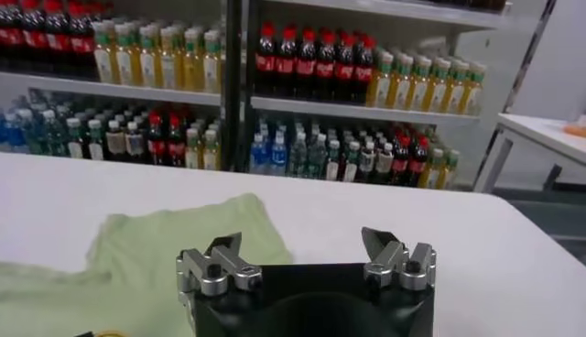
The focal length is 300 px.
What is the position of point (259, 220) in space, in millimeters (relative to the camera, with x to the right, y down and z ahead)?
(-42, 55, 348)

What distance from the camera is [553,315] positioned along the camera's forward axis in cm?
27.7

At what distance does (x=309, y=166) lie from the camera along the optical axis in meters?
1.228

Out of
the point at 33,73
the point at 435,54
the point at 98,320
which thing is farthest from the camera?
the point at 435,54

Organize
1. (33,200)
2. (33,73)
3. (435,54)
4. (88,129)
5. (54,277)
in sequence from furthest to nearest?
(435,54)
(88,129)
(33,73)
(33,200)
(54,277)

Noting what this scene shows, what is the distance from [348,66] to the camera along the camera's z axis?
1085 mm

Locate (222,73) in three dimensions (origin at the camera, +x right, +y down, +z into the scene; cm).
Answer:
(-24.3, -32.1, 98.7)

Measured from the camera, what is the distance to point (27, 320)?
21.7 cm

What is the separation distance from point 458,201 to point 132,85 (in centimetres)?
109.1

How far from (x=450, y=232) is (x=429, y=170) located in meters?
0.947

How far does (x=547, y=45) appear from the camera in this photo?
5.404 feet

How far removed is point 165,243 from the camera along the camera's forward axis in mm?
301

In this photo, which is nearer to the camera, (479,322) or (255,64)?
(479,322)

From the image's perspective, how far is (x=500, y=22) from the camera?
41.50 inches

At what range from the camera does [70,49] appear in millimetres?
1024

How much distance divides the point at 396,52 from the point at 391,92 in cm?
15.4

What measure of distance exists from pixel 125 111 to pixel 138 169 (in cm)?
100.2

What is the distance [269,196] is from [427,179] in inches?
41.09

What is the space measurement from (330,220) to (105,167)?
0.310m

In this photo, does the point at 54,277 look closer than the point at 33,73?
Yes

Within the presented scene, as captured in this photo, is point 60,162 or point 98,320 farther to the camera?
point 60,162

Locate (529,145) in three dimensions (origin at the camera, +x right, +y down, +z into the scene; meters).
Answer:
(0.695, -0.081, 0.897)

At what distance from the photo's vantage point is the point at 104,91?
3.430 feet
